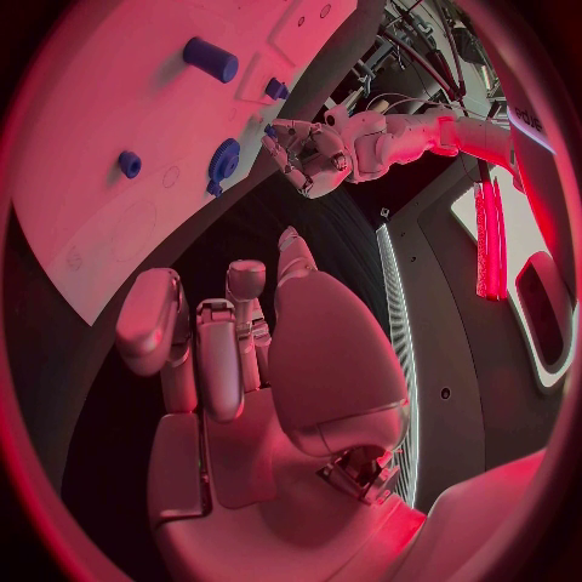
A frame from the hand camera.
Input: quick check: point (193, 214) or point (209, 204) closer to cam? Answer in a sentence.
Output: Pretty sure it's point (193, 214).
Input: Depth check: which is nearer the camera, point (184, 144) or point (365, 258)? Tell me briefly.
Output: Should be point (184, 144).
Input: distance from camera to point (284, 108)? In inches, please. No need to be exact. Tell me briefly.
Output: Maybe 11 inches.
Input: How far away does point (221, 141) sit from the point where this was shot? In inches, please. No need to be exact. Tell me briefly.
Output: About 7 inches from the camera.
Input: distance from camera to point (142, 243)? In inches, please. No need to be exact. Answer in a sentence.
Output: That's 6 inches.
Input: Next, the distance between point (365, 258) and point (193, 214). In inches, please. No need to be exact. Tell me briefly.
Output: Around 82 inches, point to point.
Input: Estimate the real-world distance between point (221, 141) and point (142, 243). In inches, please. No need to be exact. Tell me briefly.
Output: approx 6 inches
